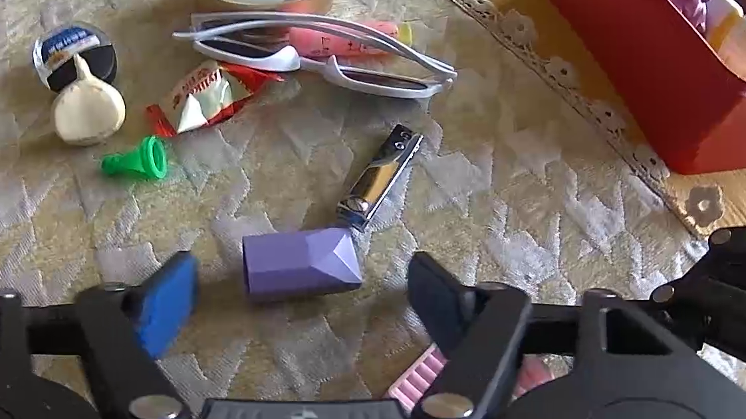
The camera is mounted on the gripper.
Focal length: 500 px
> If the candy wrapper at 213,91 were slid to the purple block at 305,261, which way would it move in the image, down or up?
down
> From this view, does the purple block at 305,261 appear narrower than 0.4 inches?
no
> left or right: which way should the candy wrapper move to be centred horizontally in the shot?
right
